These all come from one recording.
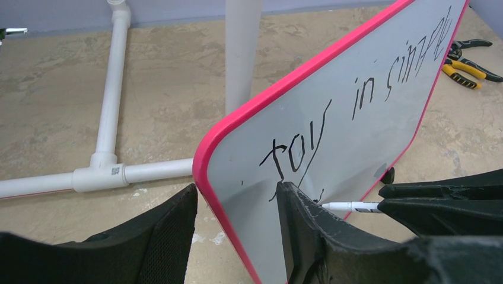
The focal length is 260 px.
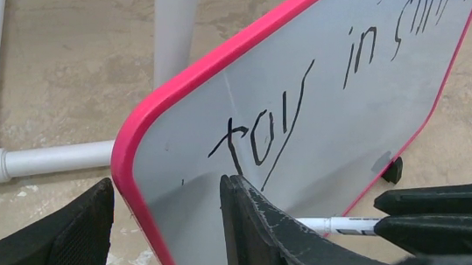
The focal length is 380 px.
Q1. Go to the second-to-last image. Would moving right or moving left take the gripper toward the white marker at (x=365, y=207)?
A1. right

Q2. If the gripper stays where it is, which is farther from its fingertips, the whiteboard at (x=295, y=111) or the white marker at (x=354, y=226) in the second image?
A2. white marker

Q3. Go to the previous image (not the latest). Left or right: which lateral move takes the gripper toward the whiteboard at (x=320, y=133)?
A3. right

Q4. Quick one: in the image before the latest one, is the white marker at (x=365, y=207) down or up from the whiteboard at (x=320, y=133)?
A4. down

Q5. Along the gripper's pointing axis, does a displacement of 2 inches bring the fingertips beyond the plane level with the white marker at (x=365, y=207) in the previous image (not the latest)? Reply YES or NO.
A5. YES.

